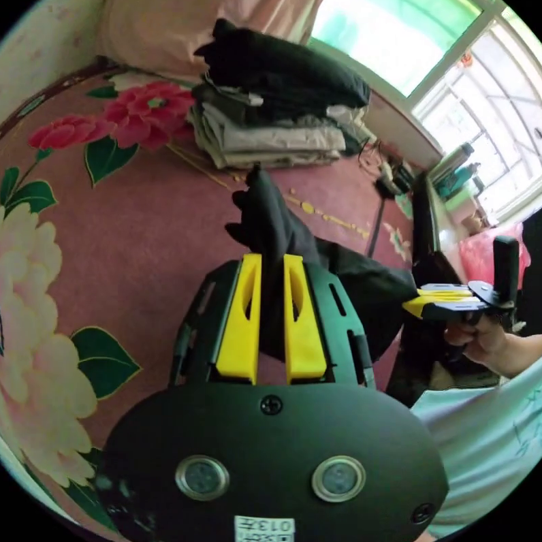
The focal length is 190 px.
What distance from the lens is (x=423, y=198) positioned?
65.6cm

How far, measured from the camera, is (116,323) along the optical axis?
22.6 centimetres

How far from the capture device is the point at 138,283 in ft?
0.847

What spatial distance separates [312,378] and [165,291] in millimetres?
272

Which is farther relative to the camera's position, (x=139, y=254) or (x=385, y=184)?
(x=385, y=184)

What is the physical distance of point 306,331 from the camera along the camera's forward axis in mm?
76

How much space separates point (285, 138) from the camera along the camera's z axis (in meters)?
0.368

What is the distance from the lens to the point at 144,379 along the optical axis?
21.5 cm

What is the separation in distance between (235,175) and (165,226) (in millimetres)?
196

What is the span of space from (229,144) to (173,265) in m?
0.264

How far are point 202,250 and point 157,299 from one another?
10.9 centimetres

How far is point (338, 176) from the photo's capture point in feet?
1.720

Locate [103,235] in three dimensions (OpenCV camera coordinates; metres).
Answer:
(-0.293, -0.055, 0.256)

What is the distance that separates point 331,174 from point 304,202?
0.596 ft

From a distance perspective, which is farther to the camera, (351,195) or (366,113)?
(366,113)

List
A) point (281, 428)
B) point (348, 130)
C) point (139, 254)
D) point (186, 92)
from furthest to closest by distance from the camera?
point (348, 130) > point (186, 92) > point (139, 254) > point (281, 428)

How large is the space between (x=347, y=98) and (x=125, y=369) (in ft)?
2.334

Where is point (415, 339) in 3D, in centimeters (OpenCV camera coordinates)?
(94.7, 47.1, 101.6)

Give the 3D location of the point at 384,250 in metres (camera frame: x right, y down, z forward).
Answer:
(0.322, -0.053, 0.487)

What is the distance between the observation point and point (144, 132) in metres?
0.353

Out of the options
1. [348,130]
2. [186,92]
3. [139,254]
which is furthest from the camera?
[348,130]

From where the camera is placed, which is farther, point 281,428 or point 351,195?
point 351,195

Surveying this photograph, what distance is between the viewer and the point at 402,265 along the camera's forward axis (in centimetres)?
50.6
